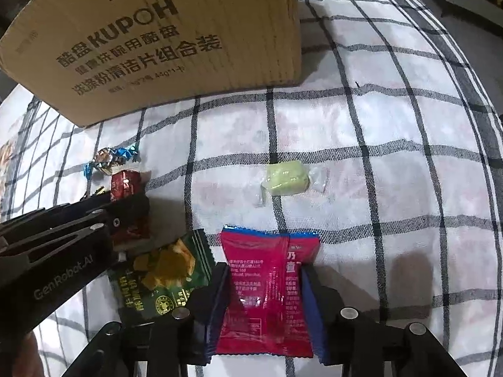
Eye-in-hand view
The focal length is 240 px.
**Question:** Would a ruler show the pale green candy at pixel (x=287, y=178) as wider than 6 centimetres? Return a boolean.
**Answer:** false

**Question:** distance from camera to the box at pixel (x=137, y=24) (cm)? Don't use digits.
**Answer:** nine centimetres

**Question:** Could you estimate how far the pale green candy at pixel (x=287, y=178) is from the camera (cm)? Don't use digits.
**Answer:** fourteen centimetres

